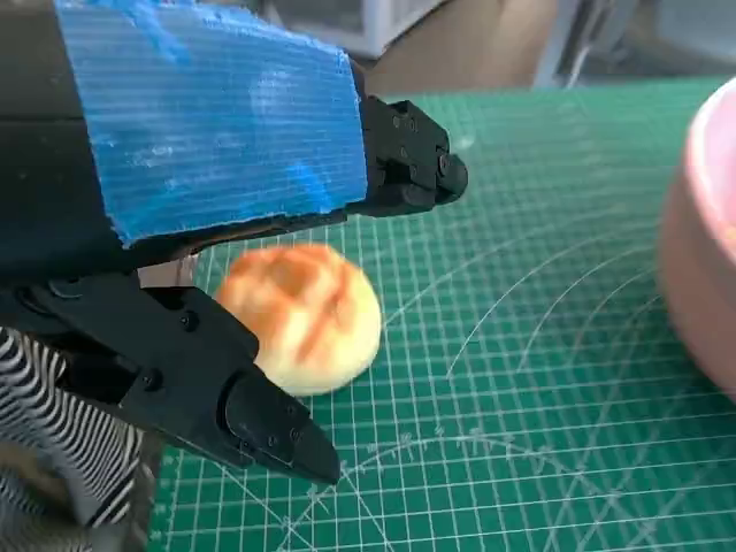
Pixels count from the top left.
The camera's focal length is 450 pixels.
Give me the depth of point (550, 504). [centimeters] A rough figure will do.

Approximately 19 centimeters.

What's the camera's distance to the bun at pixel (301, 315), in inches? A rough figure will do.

Approximately 8 inches.

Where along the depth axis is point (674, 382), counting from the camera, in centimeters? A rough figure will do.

Approximately 22 centimeters.

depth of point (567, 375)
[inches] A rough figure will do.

Approximately 9 inches.

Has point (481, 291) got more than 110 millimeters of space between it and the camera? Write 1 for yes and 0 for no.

1

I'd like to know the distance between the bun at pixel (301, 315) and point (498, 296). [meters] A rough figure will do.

Approximately 0.12 meters.

